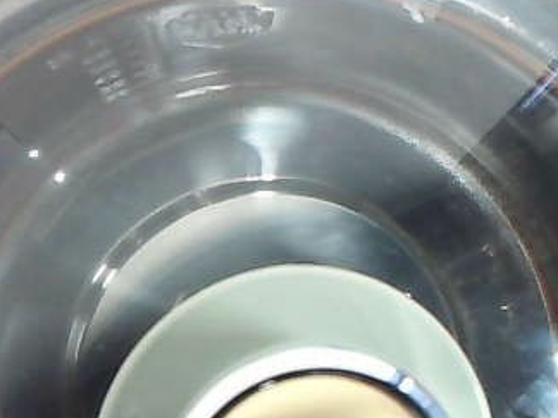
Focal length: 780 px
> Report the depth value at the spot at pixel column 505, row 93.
19.6 centimetres.
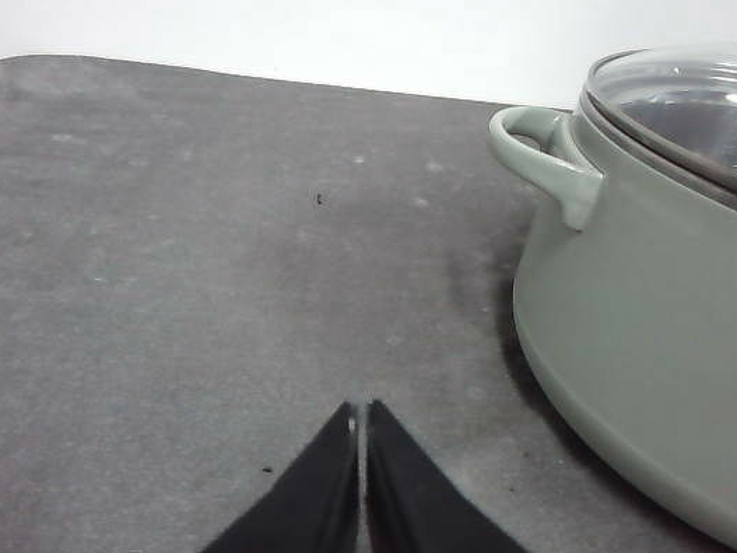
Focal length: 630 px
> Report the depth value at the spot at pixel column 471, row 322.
36.1 centimetres.
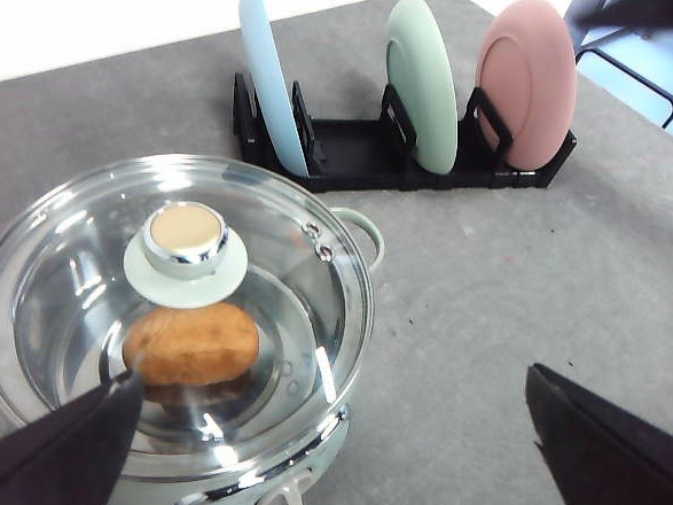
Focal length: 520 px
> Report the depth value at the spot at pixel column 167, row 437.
38.5 centimetres.
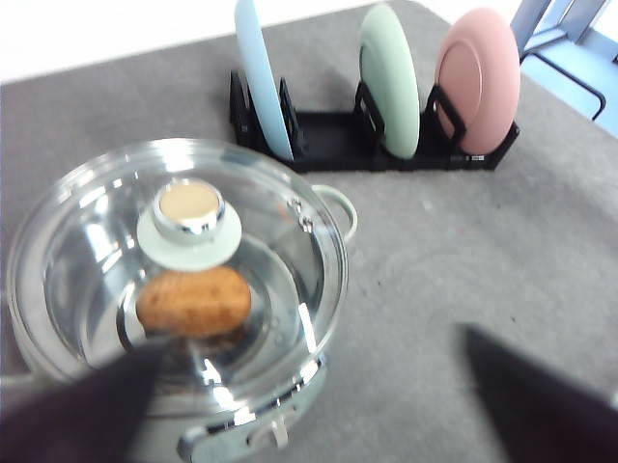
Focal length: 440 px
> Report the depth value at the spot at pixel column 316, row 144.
65.5 centimetres.
